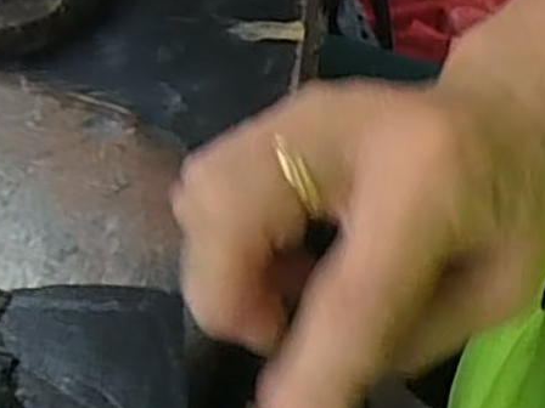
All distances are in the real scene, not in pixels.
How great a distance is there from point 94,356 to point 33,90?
13.9 cm

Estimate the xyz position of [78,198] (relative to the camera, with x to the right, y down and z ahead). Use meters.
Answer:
(-0.073, -0.002, 0.347)

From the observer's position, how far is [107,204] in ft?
1.127

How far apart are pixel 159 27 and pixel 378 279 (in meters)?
0.222

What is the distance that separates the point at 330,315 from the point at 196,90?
0.640 ft

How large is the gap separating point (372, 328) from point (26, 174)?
19.6 cm

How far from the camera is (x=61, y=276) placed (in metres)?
0.335

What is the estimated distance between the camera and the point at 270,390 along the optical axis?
20.4 centimetres

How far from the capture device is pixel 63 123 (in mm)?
362

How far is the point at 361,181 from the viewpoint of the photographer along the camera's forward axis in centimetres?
21.0

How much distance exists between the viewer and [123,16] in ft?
1.298

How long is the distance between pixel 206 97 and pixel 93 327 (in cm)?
13.0

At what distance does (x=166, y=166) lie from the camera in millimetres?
350

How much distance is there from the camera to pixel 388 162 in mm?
211

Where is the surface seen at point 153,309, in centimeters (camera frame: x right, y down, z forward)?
(-3.7, 3.3, 28.7)

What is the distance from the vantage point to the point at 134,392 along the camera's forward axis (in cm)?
26.7

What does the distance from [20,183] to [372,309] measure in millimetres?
195

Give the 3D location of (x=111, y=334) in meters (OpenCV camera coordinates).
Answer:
(-0.049, 0.040, 0.277)
